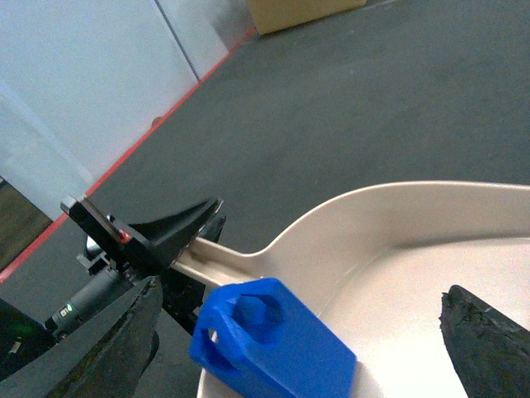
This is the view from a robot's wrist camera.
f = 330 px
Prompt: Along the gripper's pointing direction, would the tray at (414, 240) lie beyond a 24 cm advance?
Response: No.

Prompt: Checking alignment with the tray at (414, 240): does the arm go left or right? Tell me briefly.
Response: Right, no doubt.

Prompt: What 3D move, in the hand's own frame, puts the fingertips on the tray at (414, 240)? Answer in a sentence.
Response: It's 8.9 cm to the right, 6.5 cm down and 11.2 cm forward in the gripper's frame.

